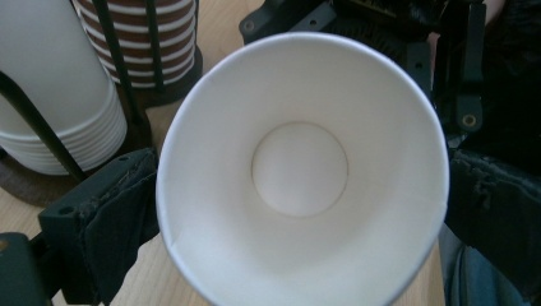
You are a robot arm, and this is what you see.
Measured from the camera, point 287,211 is 113 mm away.
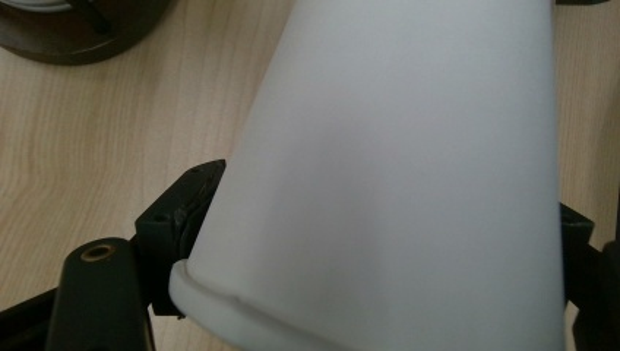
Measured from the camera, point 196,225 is 70 mm away.
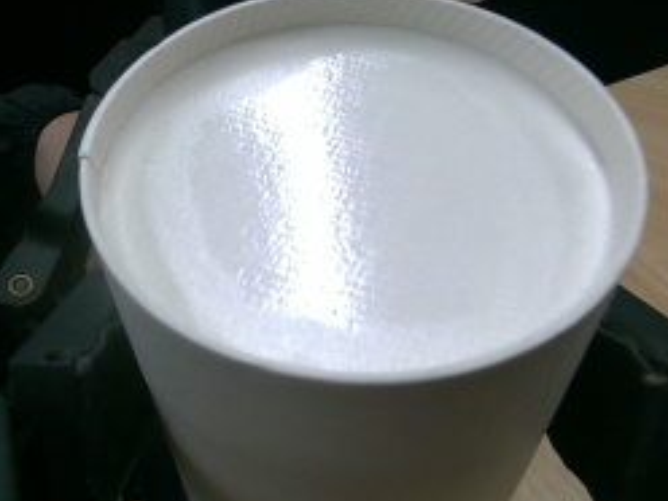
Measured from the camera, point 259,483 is 63 mm away.
